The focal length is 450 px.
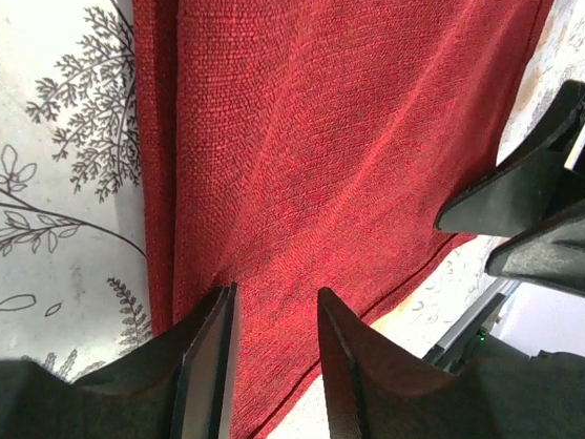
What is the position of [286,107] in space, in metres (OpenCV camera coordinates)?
(-0.002, -0.033, 0.134)

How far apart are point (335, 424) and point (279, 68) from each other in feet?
0.302

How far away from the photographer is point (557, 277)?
0.239 metres

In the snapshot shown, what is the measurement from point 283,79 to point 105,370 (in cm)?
8.4

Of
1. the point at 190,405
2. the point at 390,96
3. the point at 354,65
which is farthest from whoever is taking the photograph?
the point at 390,96

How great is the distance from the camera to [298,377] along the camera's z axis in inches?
8.75

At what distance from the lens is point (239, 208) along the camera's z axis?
130mm

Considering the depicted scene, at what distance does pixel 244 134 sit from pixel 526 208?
0.235 metres

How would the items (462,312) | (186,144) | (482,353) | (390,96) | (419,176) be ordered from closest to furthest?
1. (186,144)
2. (390,96)
3. (419,176)
4. (462,312)
5. (482,353)

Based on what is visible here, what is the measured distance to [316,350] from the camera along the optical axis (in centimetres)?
22.4

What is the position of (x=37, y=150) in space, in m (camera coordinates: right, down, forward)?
(-0.051, -0.014, 0.089)

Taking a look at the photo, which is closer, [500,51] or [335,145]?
[335,145]

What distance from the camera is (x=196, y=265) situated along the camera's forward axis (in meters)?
0.127

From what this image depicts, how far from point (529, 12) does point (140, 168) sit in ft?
0.801

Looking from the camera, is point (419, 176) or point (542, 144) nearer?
point (419, 176)

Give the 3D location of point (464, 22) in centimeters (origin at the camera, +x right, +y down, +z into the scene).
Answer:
(7.4, -8.5, 19.9)

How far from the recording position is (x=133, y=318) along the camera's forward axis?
0.413ft

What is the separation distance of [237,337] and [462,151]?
18.2 cm

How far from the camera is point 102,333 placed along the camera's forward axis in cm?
12.0

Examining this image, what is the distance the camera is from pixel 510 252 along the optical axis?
226mm

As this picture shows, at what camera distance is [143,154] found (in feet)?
0.348

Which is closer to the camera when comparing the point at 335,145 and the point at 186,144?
the point at 186,144

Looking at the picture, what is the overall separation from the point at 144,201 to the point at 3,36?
4.7 centimetres
